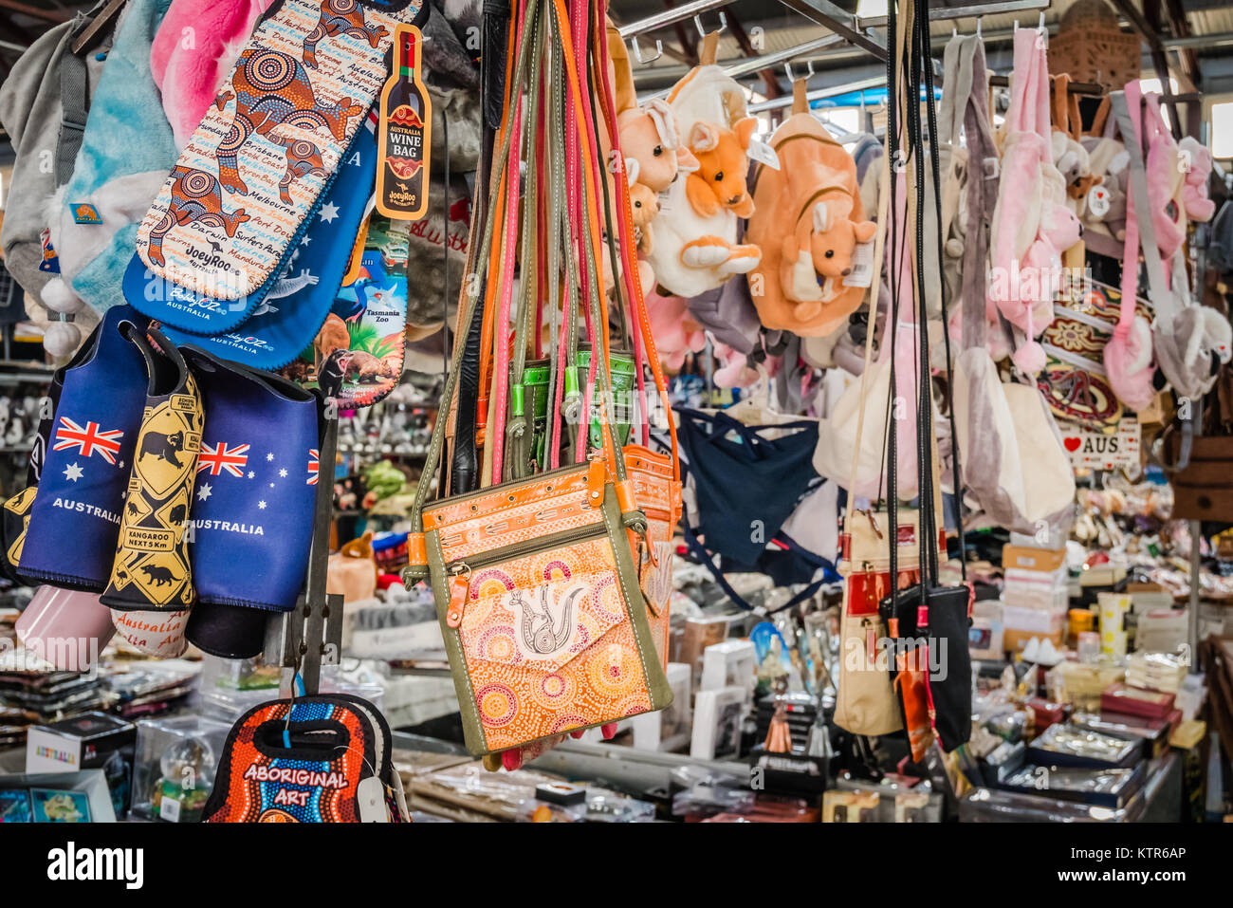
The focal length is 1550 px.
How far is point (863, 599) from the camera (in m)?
1.771
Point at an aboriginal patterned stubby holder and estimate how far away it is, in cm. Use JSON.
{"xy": [159, 488], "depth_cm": 141.9}
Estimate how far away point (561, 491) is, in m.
1.402
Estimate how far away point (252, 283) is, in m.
1.509
